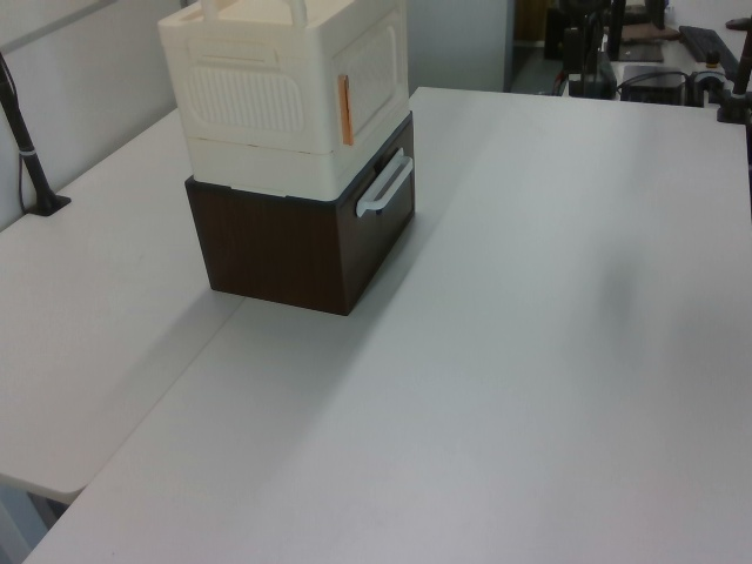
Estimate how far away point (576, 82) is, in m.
1.058
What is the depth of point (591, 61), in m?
1.129
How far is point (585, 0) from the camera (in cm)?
100.5
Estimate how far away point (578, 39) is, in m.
1.007
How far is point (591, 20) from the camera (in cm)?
104.1
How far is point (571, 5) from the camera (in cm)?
101.7
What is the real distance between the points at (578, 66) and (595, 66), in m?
0.125
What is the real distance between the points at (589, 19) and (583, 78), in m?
0.081
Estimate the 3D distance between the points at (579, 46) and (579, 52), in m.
0.008
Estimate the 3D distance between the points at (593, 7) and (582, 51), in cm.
6.2
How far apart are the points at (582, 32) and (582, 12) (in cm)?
3.7
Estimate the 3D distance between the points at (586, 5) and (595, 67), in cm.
14.3
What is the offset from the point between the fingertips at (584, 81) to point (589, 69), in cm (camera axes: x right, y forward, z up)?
1.6, 3.0, 2.7
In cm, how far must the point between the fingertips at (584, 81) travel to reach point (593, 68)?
4.4
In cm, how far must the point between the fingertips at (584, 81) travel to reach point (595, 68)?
4.4
